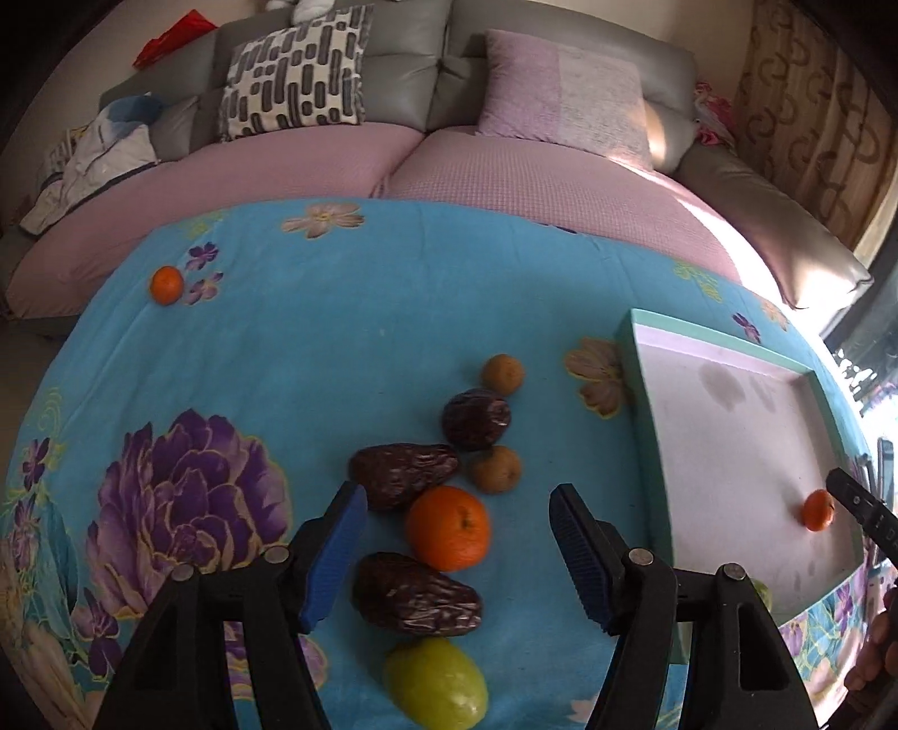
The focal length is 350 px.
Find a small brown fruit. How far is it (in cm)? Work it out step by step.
Position in the image: (495, 469)
Edge pixels: (476, 487), (518, 456)
Apparent span = sqrt((518 - 476)**2 + (487 - 456)**2) = 52 px
True span ~ 2.6 cm
Depth = focal length * true span / apparent span = 350 * 2.6 / 52 = 17.5 cm
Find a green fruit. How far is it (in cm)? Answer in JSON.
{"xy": [435, 683], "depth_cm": 9.7}
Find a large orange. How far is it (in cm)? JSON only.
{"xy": [448, 528], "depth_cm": 13.5}
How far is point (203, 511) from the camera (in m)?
0.144
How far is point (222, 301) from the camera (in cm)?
23.1
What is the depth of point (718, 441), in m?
0.202
